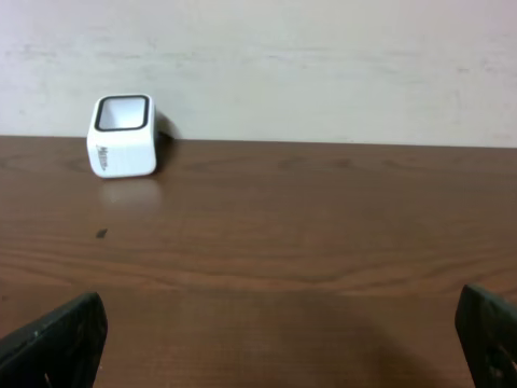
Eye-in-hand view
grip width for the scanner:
0.086 m
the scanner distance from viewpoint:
0.456 m
